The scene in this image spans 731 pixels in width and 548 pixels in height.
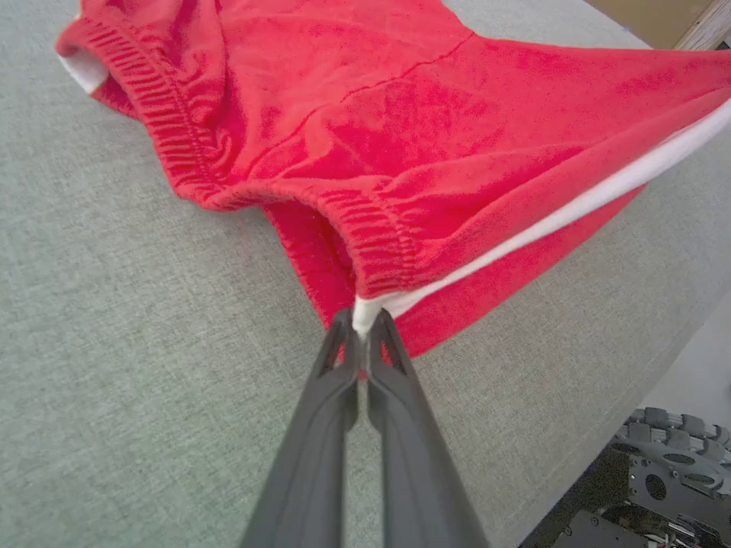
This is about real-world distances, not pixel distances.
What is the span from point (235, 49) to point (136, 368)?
14.7cm

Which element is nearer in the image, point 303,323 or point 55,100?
point 303,323

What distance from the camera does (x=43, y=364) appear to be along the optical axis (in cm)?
11.8

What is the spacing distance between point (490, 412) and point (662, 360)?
102 millimetres

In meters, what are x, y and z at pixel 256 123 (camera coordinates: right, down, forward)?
(-0.045, -0.062, 0.154)

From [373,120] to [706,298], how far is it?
214 mm

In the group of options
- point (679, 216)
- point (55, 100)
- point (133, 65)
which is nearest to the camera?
point (133, 65)

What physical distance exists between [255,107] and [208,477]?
0.457ft

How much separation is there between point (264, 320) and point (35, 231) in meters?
0.089

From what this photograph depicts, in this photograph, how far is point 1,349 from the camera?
116 millimetres

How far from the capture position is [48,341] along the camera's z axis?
0.121 meters

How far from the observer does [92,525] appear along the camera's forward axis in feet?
0.346

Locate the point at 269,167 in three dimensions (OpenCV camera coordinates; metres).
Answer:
(-0.038, -0.042, 0.147)

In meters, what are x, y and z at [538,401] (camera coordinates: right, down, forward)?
(0.072, 0.053, 0.154)

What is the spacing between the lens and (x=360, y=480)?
12.4 cm

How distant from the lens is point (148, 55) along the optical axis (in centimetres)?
14.7

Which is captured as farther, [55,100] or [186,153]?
[55,100]

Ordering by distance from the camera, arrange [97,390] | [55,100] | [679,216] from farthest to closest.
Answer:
[679,216]
[55,100]
[97,390]

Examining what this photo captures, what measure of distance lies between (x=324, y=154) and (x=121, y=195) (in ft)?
0.271

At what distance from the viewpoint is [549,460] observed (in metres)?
0.146

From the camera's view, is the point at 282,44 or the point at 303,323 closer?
the point at 303,323

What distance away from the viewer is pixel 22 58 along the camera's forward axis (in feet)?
0.579

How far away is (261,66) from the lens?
172 mm
